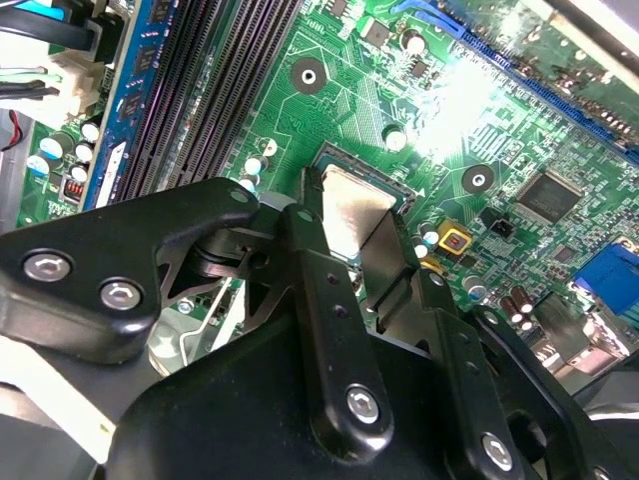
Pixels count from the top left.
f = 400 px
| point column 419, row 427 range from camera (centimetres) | 7.3 |
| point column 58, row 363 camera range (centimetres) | 6.1 |
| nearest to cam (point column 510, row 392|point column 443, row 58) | point column 510, row 392 |
